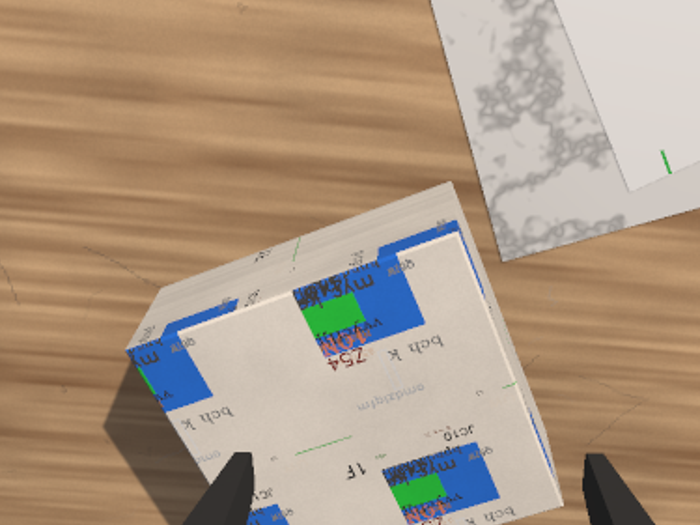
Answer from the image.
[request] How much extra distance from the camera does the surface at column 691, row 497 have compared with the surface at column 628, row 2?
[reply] About 6.2 centimeters.
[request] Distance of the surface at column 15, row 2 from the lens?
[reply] About 22.5 centimeters.
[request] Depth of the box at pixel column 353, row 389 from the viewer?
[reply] About 22.1 centimeters.
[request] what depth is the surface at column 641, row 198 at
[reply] About 23.5 centimeters.
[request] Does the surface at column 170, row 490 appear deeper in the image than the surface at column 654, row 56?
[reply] Yes.
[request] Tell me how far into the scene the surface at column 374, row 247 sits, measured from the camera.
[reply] About 21.5 centimeters.
